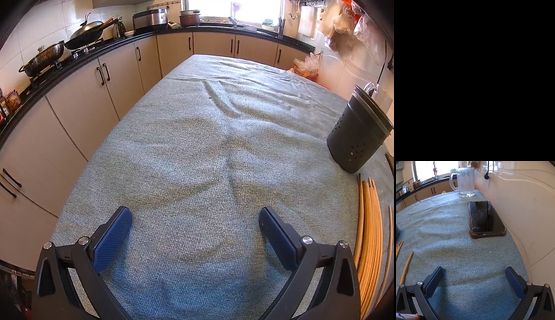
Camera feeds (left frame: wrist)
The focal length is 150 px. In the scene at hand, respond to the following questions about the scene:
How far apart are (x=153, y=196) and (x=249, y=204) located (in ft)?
0.263

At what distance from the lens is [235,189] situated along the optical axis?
126mm

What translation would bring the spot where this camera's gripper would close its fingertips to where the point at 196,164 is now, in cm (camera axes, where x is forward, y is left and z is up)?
(1.1, -0.1, 3.4)

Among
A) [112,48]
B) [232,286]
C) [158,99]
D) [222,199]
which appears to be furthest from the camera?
[112,48]

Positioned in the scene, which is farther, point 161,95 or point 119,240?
point 161,95

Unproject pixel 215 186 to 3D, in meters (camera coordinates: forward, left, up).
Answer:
(0.128, -0.017, -0.019)

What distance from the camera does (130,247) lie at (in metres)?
0.095

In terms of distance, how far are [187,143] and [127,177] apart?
70 millimetres

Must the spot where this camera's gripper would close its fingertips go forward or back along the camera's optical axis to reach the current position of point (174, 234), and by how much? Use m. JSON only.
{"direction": "back", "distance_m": 0.027}

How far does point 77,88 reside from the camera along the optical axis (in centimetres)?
52.5

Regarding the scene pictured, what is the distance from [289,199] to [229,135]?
9.3 cm

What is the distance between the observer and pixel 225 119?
18.2cm

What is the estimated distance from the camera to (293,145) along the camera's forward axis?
159 mm

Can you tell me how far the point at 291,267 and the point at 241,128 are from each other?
0.152m

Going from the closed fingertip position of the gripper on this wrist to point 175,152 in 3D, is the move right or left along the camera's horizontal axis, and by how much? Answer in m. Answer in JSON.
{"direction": "left", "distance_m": 0.020}

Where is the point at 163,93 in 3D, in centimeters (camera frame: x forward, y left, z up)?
(22.3, 5.3, 11.4)

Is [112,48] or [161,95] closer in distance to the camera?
[161,95]

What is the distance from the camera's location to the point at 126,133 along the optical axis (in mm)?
167

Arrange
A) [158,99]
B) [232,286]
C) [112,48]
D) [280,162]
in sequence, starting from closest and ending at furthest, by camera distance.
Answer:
[232,286] → [280,162] → [158,99] → [112,48]

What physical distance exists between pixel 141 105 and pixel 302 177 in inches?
9.12

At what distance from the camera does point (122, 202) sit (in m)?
0.117

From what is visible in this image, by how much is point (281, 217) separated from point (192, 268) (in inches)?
3.27

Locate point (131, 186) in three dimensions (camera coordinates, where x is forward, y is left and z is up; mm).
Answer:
(126, 57, -20)

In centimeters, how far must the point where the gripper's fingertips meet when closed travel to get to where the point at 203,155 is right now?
4.7

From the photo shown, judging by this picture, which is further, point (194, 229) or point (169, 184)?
point (169, 184)

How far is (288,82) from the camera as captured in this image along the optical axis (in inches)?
11.17

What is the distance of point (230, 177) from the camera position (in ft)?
0.437
